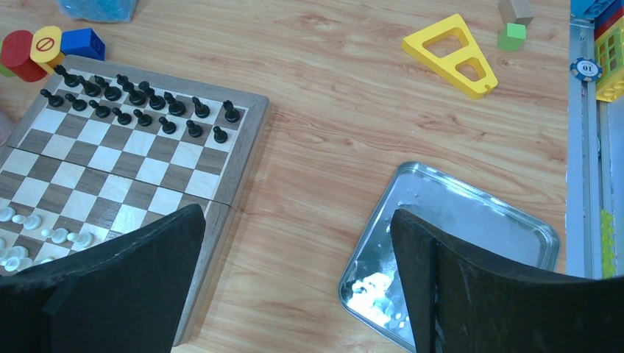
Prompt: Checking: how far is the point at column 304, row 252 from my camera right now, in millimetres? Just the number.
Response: 346

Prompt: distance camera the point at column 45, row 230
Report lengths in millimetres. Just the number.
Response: 316

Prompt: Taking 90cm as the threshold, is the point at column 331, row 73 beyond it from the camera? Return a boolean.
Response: false

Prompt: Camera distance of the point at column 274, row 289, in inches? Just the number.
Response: 13.1

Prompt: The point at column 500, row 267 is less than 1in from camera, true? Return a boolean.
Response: false

